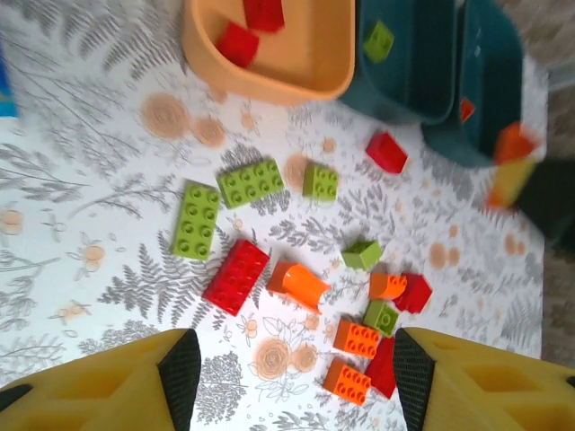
**How much does the wrist need to advance for the fingertips to be even with the loose legos seen at [235, 276]? Tell me briefly.**
18.8 cm more.

**From the jaws, how far left or right is the loose legos seen at [235, 276]? Tell me briefly.**
5.1 cm to the left, roughly.

